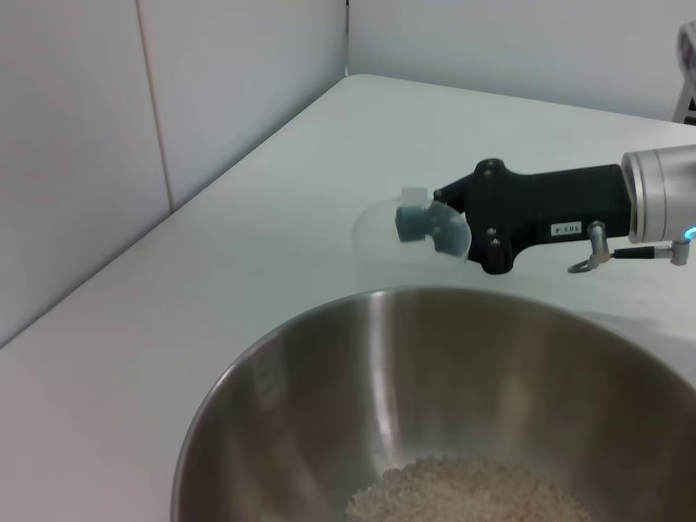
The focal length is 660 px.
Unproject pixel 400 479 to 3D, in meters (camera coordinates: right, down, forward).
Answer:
(0.031, 0.112, 0.345)

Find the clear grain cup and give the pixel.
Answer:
[381, 230]

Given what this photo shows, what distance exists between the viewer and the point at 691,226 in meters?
0.375

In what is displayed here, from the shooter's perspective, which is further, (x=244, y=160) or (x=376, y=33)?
(x=376, y=33)

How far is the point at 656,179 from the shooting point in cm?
37.3

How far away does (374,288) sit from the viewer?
470 millimetres

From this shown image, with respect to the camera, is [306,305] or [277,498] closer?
[277,498]

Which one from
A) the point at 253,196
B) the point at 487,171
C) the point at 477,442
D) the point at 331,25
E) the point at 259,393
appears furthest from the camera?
the point at 331,25

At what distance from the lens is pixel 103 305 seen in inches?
18.34

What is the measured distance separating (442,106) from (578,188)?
0.374 meters

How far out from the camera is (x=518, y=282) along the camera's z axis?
19.10 inches

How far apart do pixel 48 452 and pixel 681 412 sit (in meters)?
0.319

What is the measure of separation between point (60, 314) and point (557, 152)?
0.469m

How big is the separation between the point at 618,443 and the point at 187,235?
0.353 meters

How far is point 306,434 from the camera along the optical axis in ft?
1.065

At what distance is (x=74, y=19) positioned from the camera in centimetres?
41.8

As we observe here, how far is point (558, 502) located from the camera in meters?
0.331

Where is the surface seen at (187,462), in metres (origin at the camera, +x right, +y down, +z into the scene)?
(-0.057, 0.075, 0.251)
